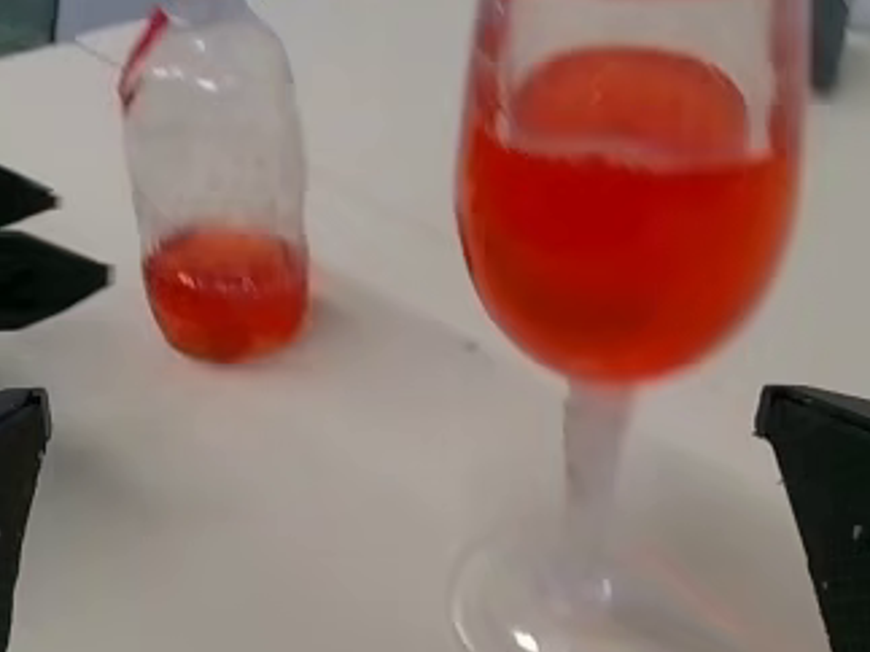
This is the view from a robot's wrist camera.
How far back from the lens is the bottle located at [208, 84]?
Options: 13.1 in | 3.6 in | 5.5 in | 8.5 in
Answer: 13.1 in
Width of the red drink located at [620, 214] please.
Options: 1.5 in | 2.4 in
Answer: 2.4 in
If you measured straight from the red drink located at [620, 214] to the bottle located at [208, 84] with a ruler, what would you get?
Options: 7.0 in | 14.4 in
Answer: 7.0 in
